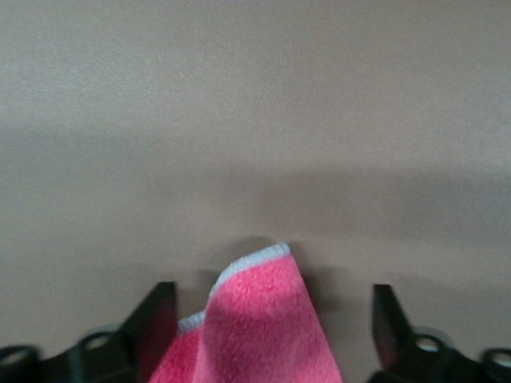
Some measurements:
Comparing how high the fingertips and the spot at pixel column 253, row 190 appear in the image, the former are lower.
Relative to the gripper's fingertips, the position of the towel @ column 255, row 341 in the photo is lower.
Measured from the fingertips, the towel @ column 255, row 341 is 3 cm away.
